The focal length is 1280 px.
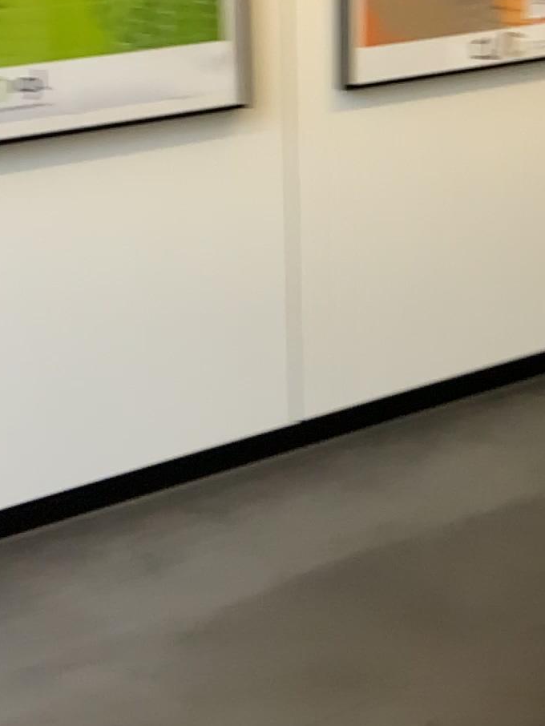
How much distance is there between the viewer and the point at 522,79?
2830mm

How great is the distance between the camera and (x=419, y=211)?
9.36 feet

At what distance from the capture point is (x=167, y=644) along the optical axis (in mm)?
2409

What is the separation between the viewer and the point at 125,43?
2354mm

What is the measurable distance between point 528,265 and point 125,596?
1.24 meters

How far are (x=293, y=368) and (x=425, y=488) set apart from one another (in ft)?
1.28

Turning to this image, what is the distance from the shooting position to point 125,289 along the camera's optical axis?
260 centimetres

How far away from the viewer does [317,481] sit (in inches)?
113

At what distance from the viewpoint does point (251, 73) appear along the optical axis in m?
2.52

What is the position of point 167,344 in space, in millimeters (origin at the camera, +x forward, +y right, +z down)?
(2701, -218, -41)

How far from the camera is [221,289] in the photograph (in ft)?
8.88

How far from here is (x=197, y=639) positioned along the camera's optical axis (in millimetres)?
2419

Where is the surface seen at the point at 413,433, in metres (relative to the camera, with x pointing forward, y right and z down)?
(3.03, 0.33, 0.17)

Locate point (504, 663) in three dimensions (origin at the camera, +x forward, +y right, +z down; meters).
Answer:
(2.32, 0.41, 0.53)
